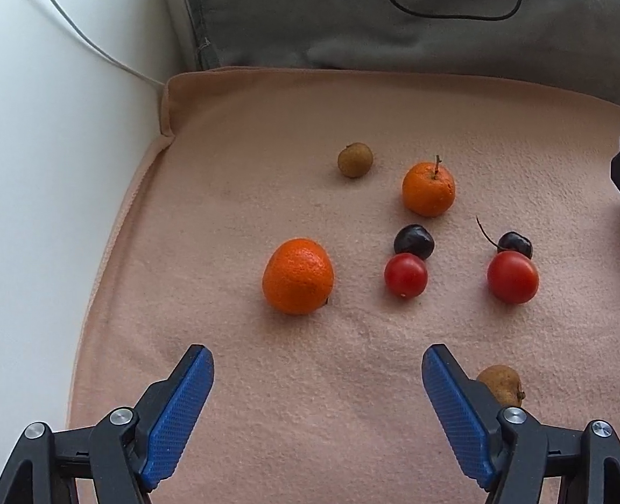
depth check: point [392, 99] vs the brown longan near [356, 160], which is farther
point [392, 99]

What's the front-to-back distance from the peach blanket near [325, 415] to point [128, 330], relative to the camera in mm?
32 millimetres

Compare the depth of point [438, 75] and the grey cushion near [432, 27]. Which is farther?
point [438, 75]

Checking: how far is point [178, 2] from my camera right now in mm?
247 millimetres

